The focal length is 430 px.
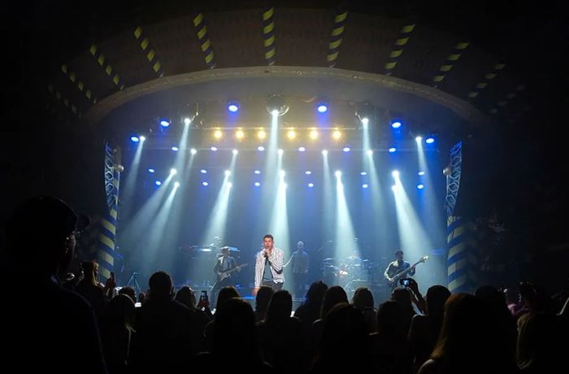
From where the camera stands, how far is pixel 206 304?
5.64 m

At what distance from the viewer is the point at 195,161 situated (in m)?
17.6

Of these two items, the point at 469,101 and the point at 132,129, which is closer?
the point at 469,101

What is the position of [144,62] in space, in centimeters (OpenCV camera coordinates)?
(-300, -267, 926)

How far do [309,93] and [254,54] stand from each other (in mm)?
2225

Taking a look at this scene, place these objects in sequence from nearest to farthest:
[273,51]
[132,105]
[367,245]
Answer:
[273,51] < [132,105] < [367,245]

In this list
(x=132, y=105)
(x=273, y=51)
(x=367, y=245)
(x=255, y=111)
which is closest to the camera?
(x=273, y=51)

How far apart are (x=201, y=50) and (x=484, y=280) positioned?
9.01 m

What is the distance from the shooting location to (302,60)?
9.37 meters

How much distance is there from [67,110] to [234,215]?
487 inches

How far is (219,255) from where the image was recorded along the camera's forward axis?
1595cm

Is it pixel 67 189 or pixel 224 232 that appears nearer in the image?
pixel 67 189

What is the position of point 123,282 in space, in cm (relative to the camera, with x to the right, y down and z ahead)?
(-598, 356, 1612)

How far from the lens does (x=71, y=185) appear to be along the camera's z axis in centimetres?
1011

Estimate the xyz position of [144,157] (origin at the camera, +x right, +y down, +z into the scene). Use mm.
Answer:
(-5599, -1185, 17281)

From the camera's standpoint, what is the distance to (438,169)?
16.8 metres

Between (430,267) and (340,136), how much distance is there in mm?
6958

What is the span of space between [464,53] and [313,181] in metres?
12.2

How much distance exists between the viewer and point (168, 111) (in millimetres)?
12000

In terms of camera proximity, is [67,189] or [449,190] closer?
[67,189]

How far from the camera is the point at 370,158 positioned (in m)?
17.2

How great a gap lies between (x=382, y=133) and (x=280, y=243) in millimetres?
9179

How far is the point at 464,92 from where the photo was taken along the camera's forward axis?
32.7ft
